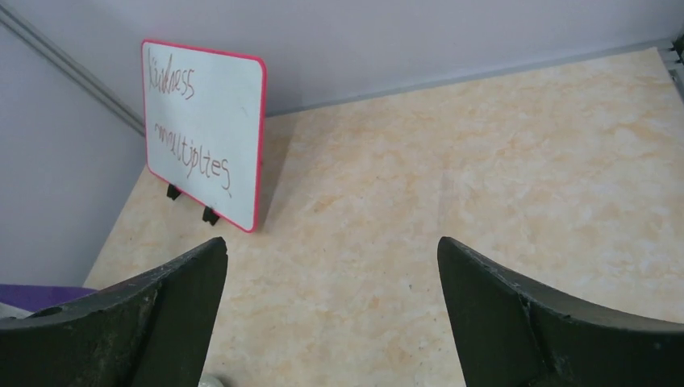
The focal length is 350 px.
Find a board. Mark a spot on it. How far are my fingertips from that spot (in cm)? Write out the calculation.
Where the fingertips would meet: at (332, 244), depth ≈ 14.9 cm
Board: at (202, 84), depth ≈ 63.0 cm
Forward = object depth − fingertip depth = 63.0 − 14.9 = 48.1 cm
Right of the fingertips ≈ -24.9 cm
Down from the fingertips ≈ -22.3 cm
Distance = √(forward² + right² + down²) = √(48.1² + (-24.9)² + (-22.3)²) = 58.6 cm
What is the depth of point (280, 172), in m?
0.719
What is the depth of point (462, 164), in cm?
56.9
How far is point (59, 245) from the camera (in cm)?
77.7
